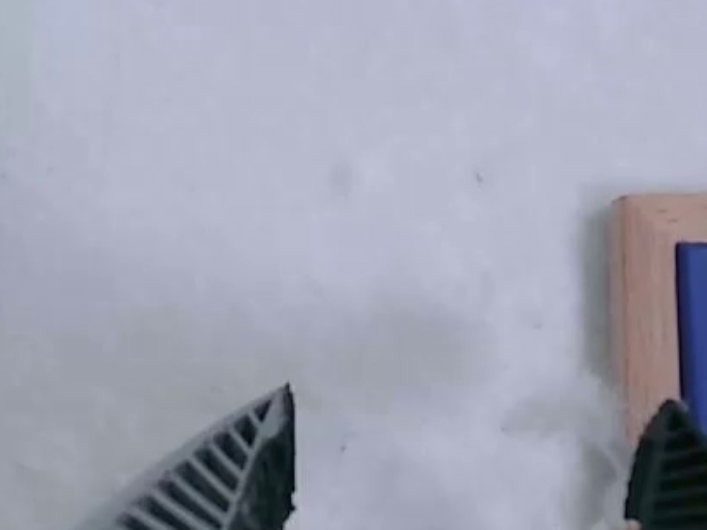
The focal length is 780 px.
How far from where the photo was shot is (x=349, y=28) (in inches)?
6.73

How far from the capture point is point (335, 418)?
15.9 cm

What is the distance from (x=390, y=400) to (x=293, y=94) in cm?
6.9

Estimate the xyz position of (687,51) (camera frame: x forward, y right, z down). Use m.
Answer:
(0.166, 0.069, -0.045)

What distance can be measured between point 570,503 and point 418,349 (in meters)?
0.042

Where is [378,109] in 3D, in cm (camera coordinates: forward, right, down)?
(16.8, 0.5, -3.3)

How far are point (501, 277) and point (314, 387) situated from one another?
0.146ft

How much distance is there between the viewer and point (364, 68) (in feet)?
0.556

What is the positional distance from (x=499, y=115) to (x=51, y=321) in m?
0.104

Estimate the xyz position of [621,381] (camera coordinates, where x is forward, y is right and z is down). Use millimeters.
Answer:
(157, 53, 23)

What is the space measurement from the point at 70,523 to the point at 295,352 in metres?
0.058

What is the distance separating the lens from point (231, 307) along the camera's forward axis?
0.537 ft

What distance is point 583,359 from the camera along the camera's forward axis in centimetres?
15.8

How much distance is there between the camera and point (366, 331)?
0.162 m

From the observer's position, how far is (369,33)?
0.171 meters

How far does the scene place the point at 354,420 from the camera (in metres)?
0.159

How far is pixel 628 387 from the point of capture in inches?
6.05

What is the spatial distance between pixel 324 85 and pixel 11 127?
0.069m
